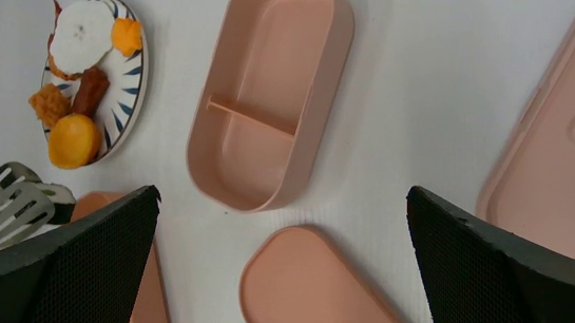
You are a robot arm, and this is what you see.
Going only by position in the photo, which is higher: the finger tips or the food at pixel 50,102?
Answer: The food at pixel 50,102
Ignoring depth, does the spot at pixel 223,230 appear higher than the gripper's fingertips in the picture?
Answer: No
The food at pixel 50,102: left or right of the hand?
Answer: Left
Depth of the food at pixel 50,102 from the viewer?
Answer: Approximately 48.6 cm
